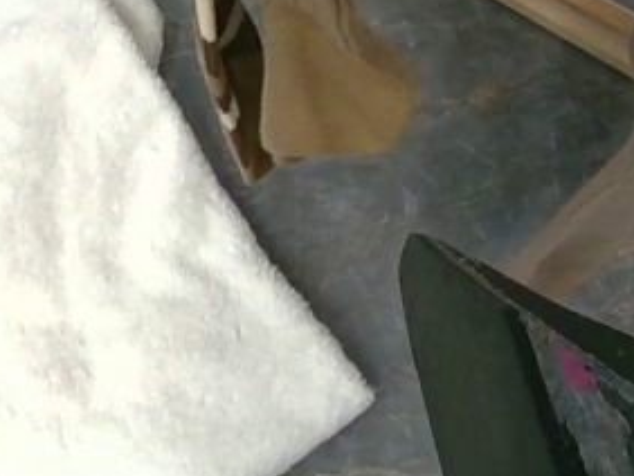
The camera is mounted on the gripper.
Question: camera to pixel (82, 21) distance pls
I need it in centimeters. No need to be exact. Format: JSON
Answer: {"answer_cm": 47}

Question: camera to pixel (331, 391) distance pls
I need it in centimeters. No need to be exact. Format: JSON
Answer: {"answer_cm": 44}

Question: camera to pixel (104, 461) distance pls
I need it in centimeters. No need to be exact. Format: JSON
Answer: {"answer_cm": 43}

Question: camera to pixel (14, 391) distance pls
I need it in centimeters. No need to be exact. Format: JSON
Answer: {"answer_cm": 44}

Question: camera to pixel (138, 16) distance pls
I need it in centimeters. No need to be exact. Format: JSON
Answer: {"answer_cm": 50}

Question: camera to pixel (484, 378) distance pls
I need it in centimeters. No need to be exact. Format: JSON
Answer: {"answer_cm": 12}

